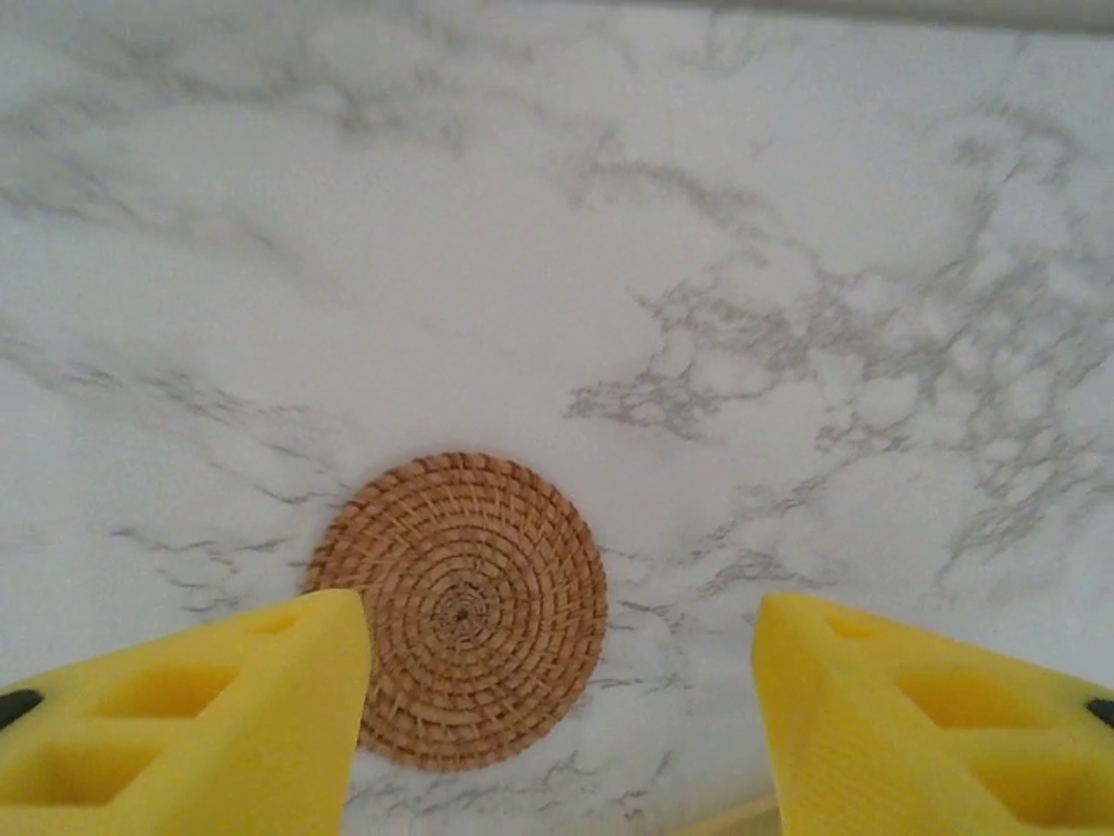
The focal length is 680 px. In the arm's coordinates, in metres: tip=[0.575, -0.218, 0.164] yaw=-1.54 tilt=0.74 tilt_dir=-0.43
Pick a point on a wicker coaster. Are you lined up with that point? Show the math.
Wicker coaster: pixel (474, 565)
Spot straight below the gripper: (404, 554)
Offset right in the picture ≈ 0.025 m
Offset up in the picture ≈ -0.005 m
Picture right, in the arm's axes = (cos(yaw), sin(yaw)) = (cos(-1.54), sin(-1.54)) = (0.031, -1.000)
Picture up, in the arm's axes = (-sin(yaw), cos(yaw)) = (1.000, 0.031)
Move = offset right * picture right + offset up * picture up = 0.025 * (0.031, -1.000) + (-0.005) * (1.000, 0.031) = (-0.004, -0.025) m
New position = tip + move = (0.575, -0.218) + (-0.004, -0.025) = (0.571, -0.243) m
Distance to move = sqrt((-0.004)^2 + (-0.025)^2) = 0.025 m
Lined up (within 0.02 m)? 0.025 >= 0.02, so no
